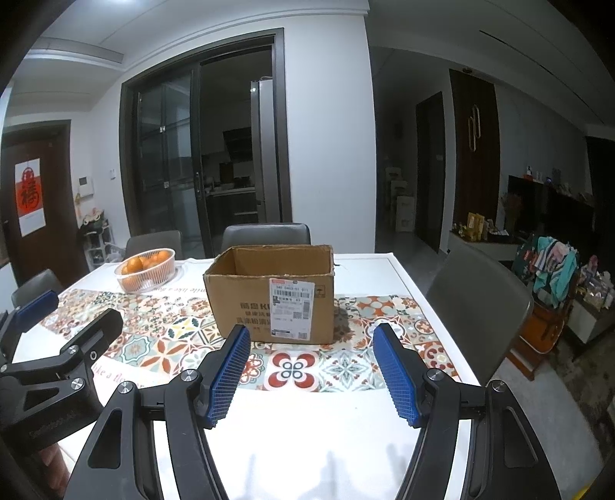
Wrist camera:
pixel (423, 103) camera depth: 2.41 m
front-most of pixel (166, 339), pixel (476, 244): pixel (166, 339)
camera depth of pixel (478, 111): 1.63 m
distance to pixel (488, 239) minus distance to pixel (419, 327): 1.51 m
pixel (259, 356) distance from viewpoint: 0.40 m
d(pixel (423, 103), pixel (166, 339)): 3.60 m
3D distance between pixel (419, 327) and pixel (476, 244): 2.06 m
